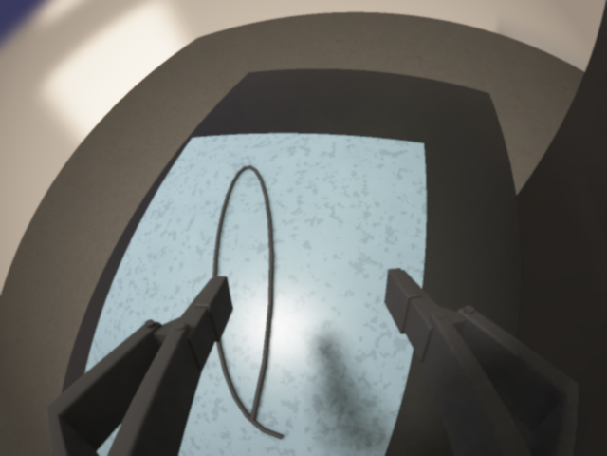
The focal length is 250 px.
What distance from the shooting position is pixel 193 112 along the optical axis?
194.7cm

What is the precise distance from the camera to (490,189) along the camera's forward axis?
26.1 cm

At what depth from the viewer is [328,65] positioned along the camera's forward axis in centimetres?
190.0

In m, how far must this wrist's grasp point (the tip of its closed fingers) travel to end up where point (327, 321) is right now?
0.11

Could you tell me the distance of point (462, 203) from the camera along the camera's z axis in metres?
0.26

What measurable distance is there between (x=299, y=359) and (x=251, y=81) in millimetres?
582

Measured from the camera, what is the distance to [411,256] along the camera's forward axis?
0.796ft

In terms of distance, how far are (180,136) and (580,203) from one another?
2275 millimetres

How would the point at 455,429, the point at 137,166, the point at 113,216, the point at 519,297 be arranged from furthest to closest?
the point at 137,166 → the point at 113,216 → the point at 519,297 → the point at 455,429

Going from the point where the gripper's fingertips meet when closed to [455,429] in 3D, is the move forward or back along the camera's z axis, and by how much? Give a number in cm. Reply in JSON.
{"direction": "back", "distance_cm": 8.5}

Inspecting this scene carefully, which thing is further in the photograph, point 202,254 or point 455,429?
point 202,254

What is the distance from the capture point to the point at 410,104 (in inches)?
14.56

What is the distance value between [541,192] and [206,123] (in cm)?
80.4

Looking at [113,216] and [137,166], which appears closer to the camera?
[113,216]

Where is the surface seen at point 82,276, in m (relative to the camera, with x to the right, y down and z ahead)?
(-1.625, 0.358, 1.280)

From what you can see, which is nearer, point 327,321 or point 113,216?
point 327,321

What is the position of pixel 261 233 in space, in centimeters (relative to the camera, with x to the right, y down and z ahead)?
(-5.0, 0.6, 29.3)

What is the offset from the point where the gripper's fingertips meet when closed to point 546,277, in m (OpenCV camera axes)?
(0.513, 0.070, 0.203)

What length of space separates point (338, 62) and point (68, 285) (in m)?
2.98

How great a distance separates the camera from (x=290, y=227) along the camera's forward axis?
0.29m

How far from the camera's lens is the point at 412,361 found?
0.637 feet

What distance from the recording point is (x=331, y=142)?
347mm

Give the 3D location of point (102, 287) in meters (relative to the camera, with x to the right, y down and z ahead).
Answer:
(-0.333, 0.098, 0.308)

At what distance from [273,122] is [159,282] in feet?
1.04

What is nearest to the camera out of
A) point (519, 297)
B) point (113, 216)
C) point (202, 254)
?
point (519, 297)

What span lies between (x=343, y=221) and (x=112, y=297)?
0.36 m

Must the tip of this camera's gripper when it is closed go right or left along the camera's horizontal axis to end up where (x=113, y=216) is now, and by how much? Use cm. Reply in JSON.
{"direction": "left", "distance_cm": 144.5}
